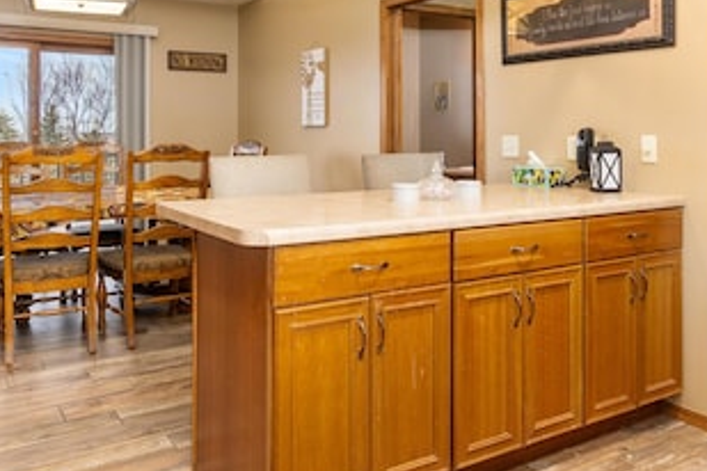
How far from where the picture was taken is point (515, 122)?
3.41 meters

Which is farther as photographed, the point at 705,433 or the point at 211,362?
the point at 705,433

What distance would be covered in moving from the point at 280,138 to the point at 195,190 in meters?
1.65

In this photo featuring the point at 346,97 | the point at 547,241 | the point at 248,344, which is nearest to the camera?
the point at 248,344

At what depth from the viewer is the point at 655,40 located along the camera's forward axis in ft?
8.88

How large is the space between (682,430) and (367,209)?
5.20 feet

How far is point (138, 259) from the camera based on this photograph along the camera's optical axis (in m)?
3.93

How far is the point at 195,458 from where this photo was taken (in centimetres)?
241

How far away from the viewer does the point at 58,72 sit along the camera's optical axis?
584 cm

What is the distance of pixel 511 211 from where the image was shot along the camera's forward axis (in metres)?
2.20

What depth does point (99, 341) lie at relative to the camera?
3925 millimetres

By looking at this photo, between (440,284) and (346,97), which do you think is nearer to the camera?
(440,284)

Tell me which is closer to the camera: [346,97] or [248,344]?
[248,344]

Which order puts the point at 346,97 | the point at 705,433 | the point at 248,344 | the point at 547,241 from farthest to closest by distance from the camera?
1. the point at 346,97
2. the point at 705,433
3. the point at 547,241
4. the point at 248,344

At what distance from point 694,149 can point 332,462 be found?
5.98ft

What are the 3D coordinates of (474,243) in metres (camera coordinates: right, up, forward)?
(0.38, -0.02, 2.13)

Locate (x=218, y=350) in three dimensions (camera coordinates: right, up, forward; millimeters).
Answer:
(-408, -337, 2147)

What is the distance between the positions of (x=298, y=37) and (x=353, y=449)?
4.02m

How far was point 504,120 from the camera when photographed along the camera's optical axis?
11.4 feet

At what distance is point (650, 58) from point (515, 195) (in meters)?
0.82

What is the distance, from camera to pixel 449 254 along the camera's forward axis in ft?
6.84

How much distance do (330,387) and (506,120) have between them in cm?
202

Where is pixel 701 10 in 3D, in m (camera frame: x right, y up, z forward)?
(1.36, 0.88, 2.55)
